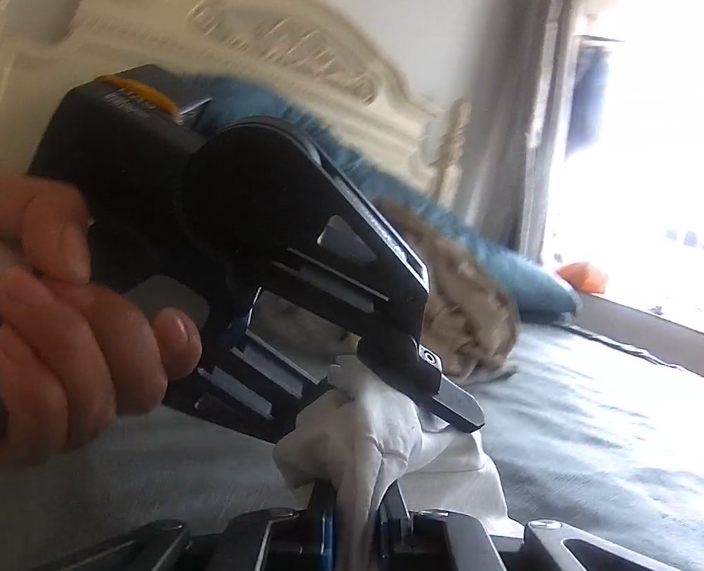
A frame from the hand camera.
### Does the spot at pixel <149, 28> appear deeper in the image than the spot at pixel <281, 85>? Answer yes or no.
no

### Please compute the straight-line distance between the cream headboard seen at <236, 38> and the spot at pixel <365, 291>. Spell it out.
one hundred thirty-seven centimetres

